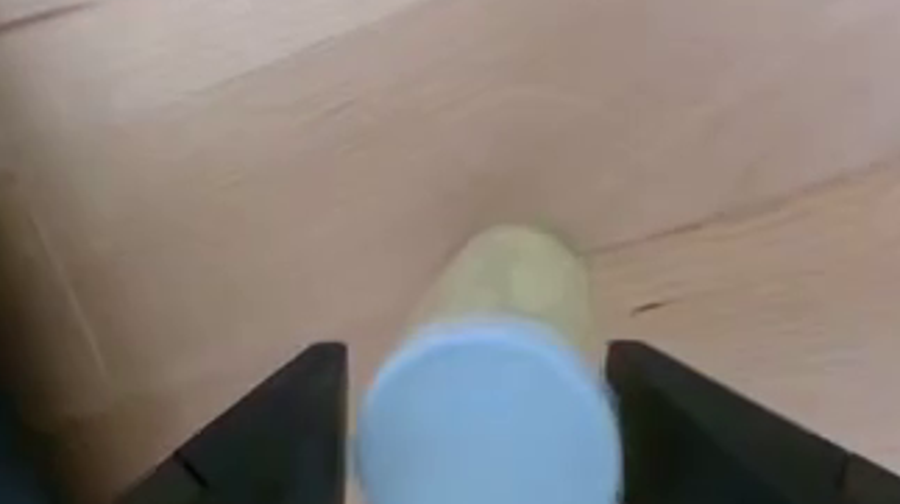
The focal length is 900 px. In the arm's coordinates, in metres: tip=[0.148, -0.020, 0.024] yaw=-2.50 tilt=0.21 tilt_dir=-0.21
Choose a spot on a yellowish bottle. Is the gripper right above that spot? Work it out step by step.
Yellowish bottle: at (494, 416)
Going straight down, the gripper lands at: (470, 389)
Gap right in the image ≈ 0.003 m
Gap up in the image ≈ 0.006 m (as if seen from straight overhead; perspective puts the point's pixel below the landing spot)
Image right, in the arm's axes = (cos(yaw), sin(yaw)) = (cos(-2.50), sin(-2.50)) = (-0.801, -0.598)
Image up, in the arm's axes = (-sin(yaw), cos(yaw)) = (0.598, -0.801)
Move = gap right × image right + gap up × image up = 0.003 × (-0.801, -0.598) + 0.006 × (0.598, -0.801) = (0.001, -0.007) m
Target = tip + move = (0.148, -0.020) + (0.001, -0.007) = (0.149, -0.027) m
Length of the move = √(0.001² + (-0.007)²) = 0.007 m
Lined up (within 0.02 m)? 0.007 < 0.02, so yes
